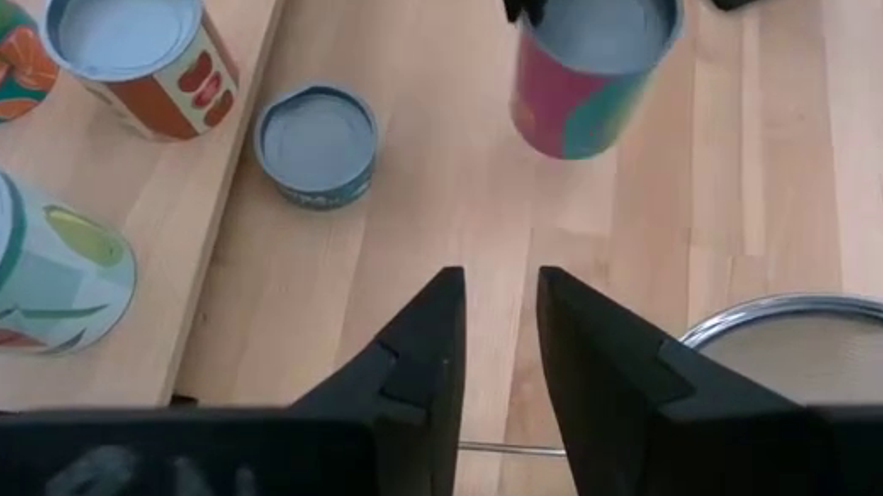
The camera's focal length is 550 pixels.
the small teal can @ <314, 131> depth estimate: 30 cm
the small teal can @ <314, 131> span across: 6 cm
